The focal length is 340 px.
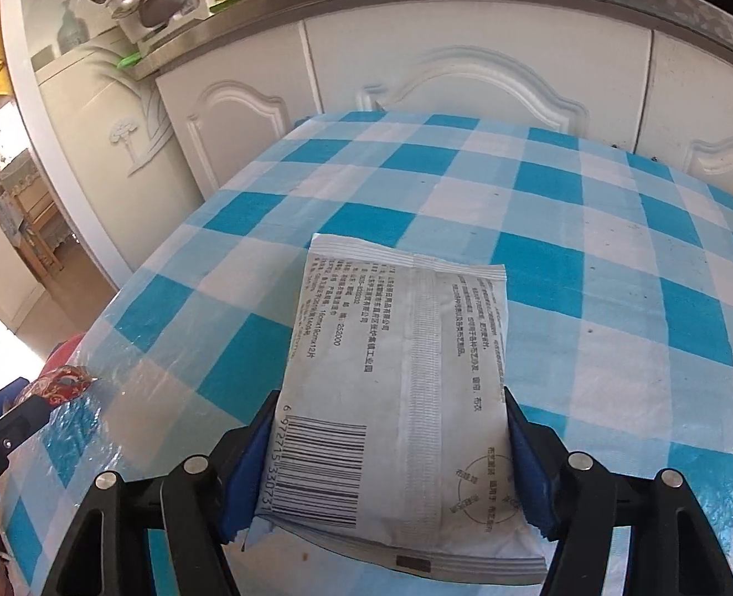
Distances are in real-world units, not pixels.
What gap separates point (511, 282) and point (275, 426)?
14.0 centimetres

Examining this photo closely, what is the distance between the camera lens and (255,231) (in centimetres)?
24.3

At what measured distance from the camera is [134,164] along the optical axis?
0.61 meters

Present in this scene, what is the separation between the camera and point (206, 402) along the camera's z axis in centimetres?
15.3

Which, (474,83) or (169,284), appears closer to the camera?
(169,284)

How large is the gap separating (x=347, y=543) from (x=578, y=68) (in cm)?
41.3

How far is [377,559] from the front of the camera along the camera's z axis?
73 millimetres

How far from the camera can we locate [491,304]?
0.14 m

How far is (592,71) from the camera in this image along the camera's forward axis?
235mm

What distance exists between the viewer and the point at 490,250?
19.2cm

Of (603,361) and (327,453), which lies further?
(603,361)

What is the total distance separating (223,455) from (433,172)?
25.0cm

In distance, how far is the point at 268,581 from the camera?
0.10 m

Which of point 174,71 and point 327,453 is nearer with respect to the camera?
point 327,453

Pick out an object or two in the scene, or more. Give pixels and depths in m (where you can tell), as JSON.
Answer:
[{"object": "red packet", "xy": [61, 381]}, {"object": "white packet", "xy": [396, 390], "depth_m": 0.108}]

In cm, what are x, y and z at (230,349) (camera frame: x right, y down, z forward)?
(-7.4, 2.7, 17.3)

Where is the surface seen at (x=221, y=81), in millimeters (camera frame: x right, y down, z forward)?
(-250, -363, 451)

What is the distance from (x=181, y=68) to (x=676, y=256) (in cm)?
74.9
